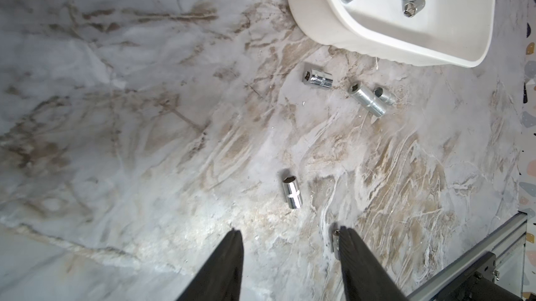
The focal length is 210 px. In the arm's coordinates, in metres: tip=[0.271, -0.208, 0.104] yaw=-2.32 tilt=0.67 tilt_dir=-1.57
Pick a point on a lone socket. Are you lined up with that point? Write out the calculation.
Lone socket: at (293, 194)
Going straight down, the gripper lands at: (236, 182)
Error right in the picture ≈ 0.046 m
Error up in the picture ≈ -0.014 m
Picture right, in the arm's axes = (cos(yaw), sin(yaw)) = (cos(-2.32), sin(-2.32)) = (-0.681, -0.732)
Picture up, in the arm's axes = (-sin(yaw), cos(yaw)) = (0.732, -0.681)
Move = error right · picture right + error up · picture up = 0.046 · (-0.681, -0.732) + (-0.014) · (0.732, -0.681) = (-0.042, -0.024) m
Target = tip + move = (0.271, -0.208) + (-0.042, -0.024) = (0.229, -0.232) m
Distance to move = √((-0.042)² + (-0.024)²) = 0.048 m
Lined up (within 0.02 m)? 0.048 ≥ 0.02, so no
